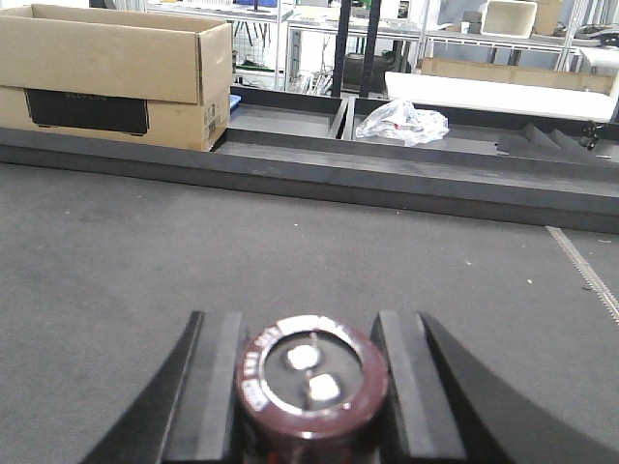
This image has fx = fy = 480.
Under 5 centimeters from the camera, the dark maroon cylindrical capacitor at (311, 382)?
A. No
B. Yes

A. No

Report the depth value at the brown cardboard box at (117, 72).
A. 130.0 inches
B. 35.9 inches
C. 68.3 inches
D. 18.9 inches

B. 35.9 inches

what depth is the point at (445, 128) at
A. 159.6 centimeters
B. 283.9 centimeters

A. 159.6 centimeters

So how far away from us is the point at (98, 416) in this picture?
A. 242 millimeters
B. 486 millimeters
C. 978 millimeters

B. 486 millimeters

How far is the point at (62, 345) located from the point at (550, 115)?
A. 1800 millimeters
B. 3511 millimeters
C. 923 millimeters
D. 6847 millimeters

A. 1800 millimeters

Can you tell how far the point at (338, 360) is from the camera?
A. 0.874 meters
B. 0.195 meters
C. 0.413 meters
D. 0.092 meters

D. 0.092 meters

